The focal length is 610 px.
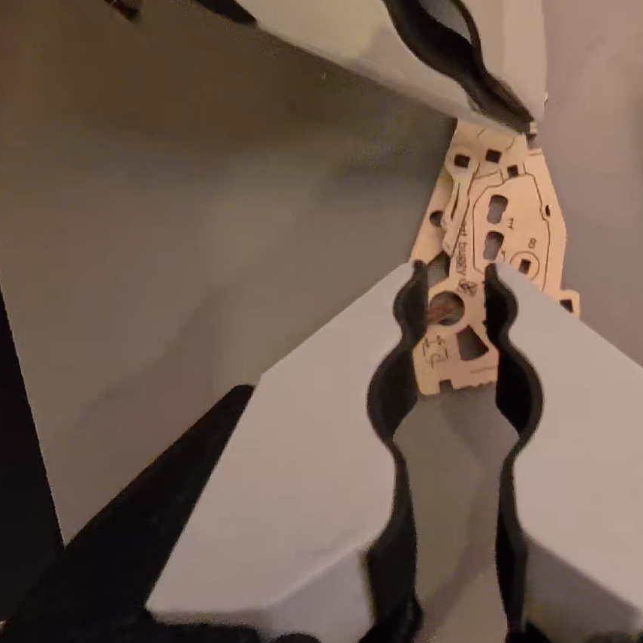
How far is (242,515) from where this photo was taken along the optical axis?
7.7 centimetres

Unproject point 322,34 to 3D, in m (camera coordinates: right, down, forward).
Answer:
(0.002, -0.056, 0.123)

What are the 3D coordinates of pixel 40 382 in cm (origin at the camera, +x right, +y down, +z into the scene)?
(-7.8, 1.8, 20.1)

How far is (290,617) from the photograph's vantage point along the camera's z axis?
6.5cm

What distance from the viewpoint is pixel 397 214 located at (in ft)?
0.552

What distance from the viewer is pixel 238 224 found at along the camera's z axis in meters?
0.182

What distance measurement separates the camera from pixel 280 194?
0.178m

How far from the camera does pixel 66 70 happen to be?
19.5 centimetres

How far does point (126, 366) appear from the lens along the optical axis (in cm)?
19.3

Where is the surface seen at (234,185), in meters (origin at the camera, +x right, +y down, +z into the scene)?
(-0.022, -0.038, 0.182)

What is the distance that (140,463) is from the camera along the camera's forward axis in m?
0.193

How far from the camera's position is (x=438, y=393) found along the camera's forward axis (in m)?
0.166
